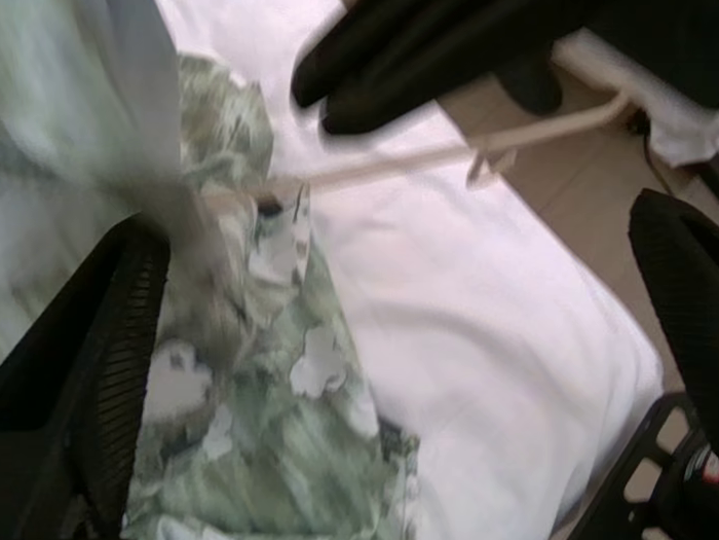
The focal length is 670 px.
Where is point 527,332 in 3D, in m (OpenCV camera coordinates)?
(0.132, 0.049, 0.532)

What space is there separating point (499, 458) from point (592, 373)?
0.345 ft

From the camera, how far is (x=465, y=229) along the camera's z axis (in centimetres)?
55.7

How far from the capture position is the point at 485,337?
522 millimetres

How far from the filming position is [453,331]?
1.697 ft

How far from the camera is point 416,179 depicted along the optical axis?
1.830ft

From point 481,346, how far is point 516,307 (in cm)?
4.7

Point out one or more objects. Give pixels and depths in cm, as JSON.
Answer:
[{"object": "bed", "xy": [504, 337], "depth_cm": 52.5}]

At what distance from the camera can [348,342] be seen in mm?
472

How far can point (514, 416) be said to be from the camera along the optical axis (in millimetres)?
504

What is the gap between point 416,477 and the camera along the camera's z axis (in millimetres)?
475

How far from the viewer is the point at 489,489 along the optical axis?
485 millimetres

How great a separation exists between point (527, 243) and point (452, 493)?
8.57 inches

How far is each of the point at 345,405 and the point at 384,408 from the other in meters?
0.043

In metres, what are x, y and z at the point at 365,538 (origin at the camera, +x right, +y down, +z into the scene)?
(0.003, 0.169, 0.424)
